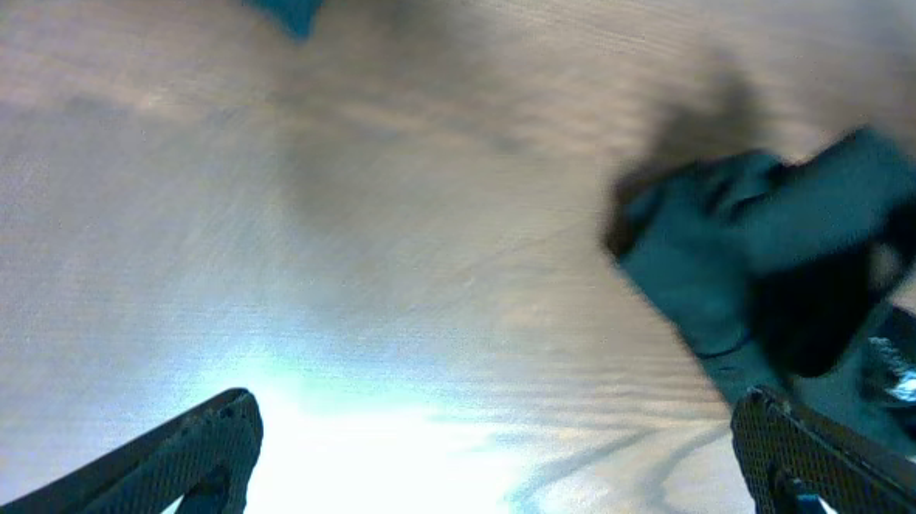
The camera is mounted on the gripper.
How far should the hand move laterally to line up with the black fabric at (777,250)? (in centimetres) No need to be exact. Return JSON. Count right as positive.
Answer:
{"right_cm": 16}
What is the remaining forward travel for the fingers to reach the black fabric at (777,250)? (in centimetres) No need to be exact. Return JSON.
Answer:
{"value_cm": 18}
